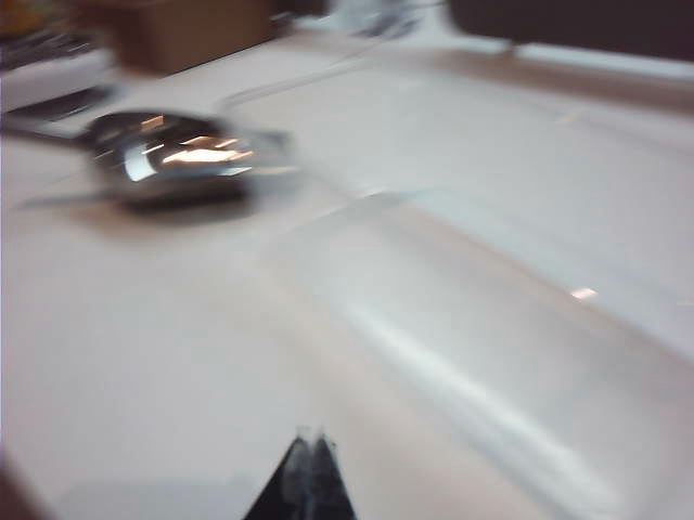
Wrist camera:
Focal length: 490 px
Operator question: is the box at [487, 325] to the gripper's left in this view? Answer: No
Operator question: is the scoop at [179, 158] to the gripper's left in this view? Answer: Yes
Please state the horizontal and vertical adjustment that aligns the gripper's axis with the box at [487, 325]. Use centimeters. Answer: 8.7 centimeters right, then 6.6 centimeters down
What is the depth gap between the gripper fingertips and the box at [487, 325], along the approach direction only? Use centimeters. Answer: 15.9 centimeters
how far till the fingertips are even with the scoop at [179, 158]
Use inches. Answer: 12.0 inches
